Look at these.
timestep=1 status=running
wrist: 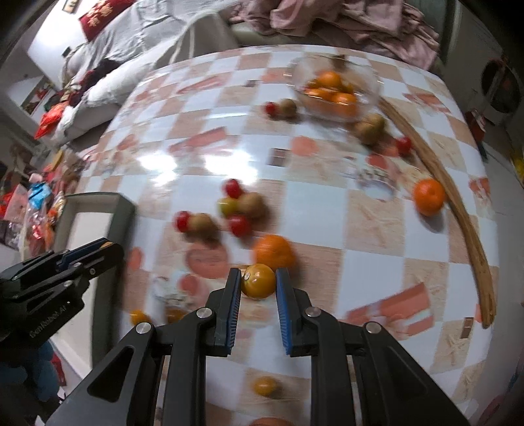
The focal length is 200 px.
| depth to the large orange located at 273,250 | 0.158 meters |
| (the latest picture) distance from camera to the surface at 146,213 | 0.238 meters |
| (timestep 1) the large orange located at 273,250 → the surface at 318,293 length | 0.060 meters |
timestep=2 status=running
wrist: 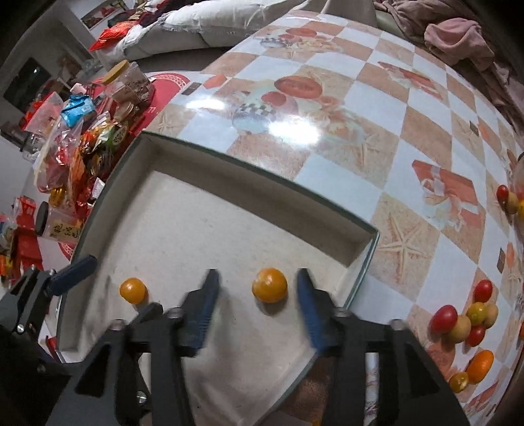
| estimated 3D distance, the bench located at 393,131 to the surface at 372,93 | 0.057 meters |
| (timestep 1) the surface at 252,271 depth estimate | 0.116 meters |
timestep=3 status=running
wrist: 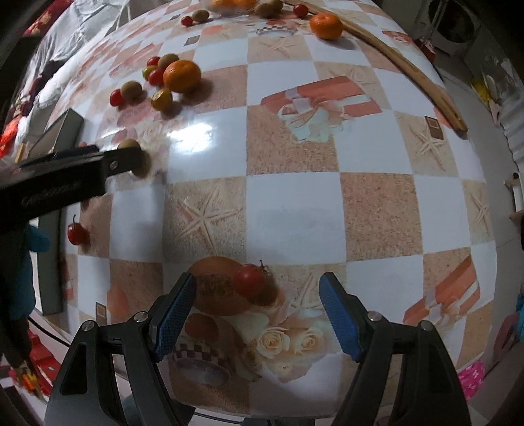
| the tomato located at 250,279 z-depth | 0.116 meters |
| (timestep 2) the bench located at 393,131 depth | 0.145 meters |
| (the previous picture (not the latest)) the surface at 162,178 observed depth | 0.174 meters |
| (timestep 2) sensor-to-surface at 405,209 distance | 0.128 meters |
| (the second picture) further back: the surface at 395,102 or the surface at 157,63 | the surface at 157,63 |
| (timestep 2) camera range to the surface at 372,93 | 0.159 meters |
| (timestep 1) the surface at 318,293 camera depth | 0.167 meters |
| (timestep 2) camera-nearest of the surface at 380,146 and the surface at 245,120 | the surface at 380,146 |
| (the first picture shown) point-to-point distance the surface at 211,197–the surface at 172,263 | 0.086 meters |
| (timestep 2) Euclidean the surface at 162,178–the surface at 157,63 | 1.953 meters |
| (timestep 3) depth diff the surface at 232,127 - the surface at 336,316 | 0.063 meters |
